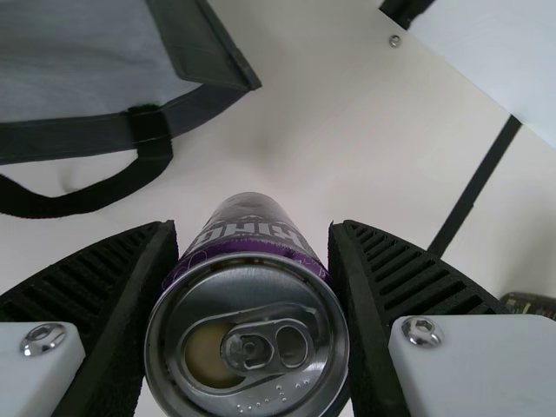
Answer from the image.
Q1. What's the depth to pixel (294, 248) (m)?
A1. 0.095 m

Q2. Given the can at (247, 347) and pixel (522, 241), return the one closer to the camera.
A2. the can at (247, 347)

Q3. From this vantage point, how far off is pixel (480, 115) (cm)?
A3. 38.6 cm

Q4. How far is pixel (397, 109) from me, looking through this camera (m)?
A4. 0.373 m

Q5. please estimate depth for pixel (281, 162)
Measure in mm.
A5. 355 mm

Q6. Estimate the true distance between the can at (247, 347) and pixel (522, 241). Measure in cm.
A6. 42.1 cm

